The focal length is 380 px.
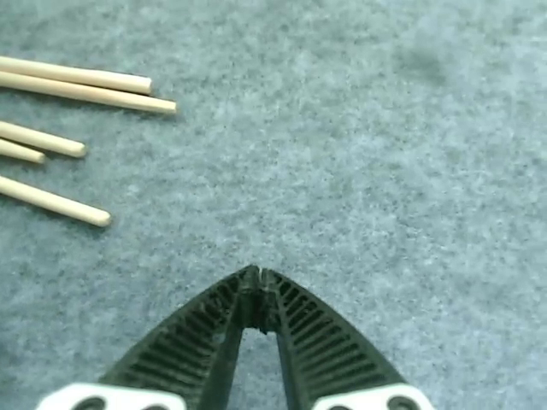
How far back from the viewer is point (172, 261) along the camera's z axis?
13.9 cm

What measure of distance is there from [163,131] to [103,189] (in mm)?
31

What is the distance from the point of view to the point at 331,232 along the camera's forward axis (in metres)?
0.145

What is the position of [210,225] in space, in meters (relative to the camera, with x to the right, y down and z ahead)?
(-0.027, 0.007, 0.143)

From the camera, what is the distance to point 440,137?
15.6 centimetres

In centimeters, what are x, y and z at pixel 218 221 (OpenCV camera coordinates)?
(-2.4, 0.6, 14.3)

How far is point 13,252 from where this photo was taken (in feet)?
0.446

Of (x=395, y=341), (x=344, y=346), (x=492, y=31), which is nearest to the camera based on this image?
(x=344, y=346)

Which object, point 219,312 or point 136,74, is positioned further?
point 136,74

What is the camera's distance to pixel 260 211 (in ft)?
0.476

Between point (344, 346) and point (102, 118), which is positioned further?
point (102, 118)

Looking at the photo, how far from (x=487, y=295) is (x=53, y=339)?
0.155 m

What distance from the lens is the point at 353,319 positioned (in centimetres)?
14.0

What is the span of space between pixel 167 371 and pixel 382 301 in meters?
0.085

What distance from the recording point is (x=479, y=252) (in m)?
0.147

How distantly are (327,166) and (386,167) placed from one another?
0.023 metres

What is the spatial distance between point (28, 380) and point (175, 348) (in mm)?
77

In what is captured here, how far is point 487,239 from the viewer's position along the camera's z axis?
0.148m

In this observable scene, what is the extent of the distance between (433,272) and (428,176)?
3.7 cm

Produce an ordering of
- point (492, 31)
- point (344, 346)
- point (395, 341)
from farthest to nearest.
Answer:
point (492, 31) > point (395, 341) > point (344, 346)

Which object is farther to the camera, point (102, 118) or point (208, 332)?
point (102, 118)

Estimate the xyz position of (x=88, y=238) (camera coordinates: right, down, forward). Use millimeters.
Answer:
(-70, 12, 139)

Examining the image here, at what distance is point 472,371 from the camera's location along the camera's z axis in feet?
0.453
